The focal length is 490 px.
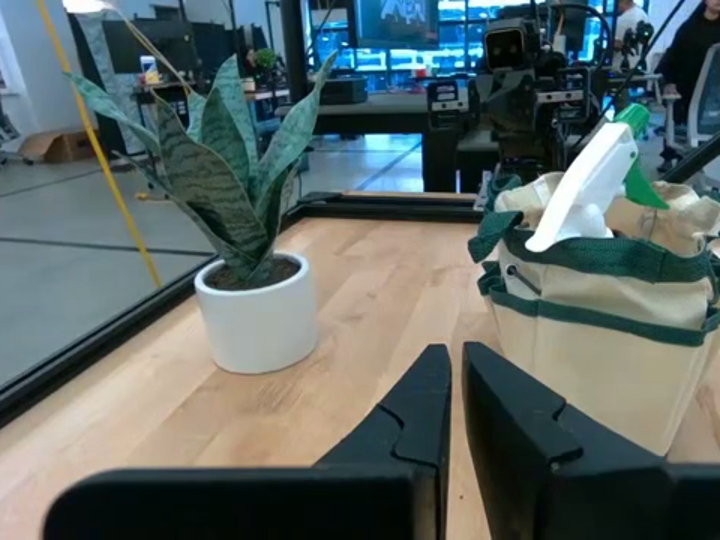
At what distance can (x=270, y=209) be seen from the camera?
389 mm

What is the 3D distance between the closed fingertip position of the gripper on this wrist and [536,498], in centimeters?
4.9

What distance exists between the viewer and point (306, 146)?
0.378 metres

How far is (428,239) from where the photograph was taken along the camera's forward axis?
68.1cm

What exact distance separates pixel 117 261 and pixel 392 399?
3425 mm

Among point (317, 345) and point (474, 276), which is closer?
point (317, 345)

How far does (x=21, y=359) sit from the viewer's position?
2151 millimetres

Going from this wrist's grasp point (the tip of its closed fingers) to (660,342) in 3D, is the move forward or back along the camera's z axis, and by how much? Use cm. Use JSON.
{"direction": "forward", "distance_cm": 12.5}

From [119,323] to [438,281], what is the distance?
0.327 metres

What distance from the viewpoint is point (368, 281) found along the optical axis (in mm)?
566

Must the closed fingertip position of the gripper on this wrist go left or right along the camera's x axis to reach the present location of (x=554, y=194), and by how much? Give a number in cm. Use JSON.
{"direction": "right", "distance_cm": 8.8}

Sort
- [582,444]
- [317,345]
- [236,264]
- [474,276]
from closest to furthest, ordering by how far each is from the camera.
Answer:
[582,444]
[236,264]
[317,345]
[474,276]

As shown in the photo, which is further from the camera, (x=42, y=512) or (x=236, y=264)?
(x=236, y=264)

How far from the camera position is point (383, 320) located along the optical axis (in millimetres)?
474

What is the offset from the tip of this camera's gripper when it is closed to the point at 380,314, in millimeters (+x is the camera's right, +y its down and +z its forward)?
(1, 24, 380)

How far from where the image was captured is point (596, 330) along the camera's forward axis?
0.249 meters

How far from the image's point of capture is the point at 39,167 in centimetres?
598.8

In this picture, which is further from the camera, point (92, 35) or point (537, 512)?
point (92, 35)

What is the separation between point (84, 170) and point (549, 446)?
6639 mm

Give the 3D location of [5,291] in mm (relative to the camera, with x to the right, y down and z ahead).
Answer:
(-1952, 122, 2852)

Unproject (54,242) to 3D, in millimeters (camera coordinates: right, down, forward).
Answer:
(-2126, -193, 3588)

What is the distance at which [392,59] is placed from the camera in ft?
4.002

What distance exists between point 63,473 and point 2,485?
0.034 m

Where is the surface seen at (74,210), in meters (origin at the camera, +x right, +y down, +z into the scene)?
(-2.433, -0.507, 4.379)

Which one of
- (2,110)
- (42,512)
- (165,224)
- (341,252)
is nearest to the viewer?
(42,512)

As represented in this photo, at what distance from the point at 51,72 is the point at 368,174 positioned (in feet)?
14.154

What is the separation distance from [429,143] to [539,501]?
106.0 cm
